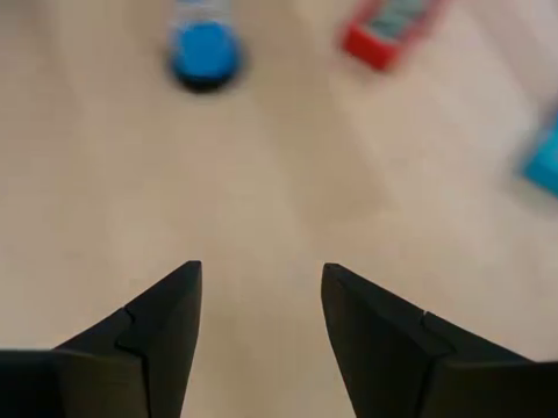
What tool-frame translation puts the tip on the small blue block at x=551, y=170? Right: 5.9 inches, up: 0.5 inches, forward: 3.3 inches
